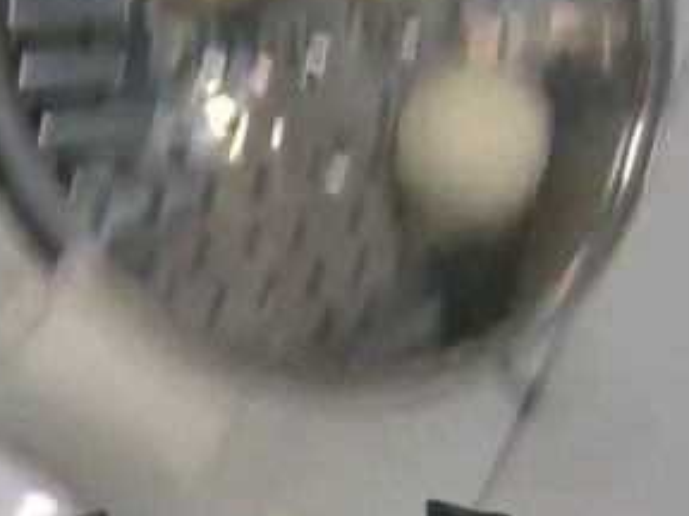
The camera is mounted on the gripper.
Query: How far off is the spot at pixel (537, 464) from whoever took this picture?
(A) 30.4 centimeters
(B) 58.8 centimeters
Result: B
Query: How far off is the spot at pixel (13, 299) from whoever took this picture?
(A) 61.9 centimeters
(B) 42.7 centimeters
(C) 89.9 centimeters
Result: B
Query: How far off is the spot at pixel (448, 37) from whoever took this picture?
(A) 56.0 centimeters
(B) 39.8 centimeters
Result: B
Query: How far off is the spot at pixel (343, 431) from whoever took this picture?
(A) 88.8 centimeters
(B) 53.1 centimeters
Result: B
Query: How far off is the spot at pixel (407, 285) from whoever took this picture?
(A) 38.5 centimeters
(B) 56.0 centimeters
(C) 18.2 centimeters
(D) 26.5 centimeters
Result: A
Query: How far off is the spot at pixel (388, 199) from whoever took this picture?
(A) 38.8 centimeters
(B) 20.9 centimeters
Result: A
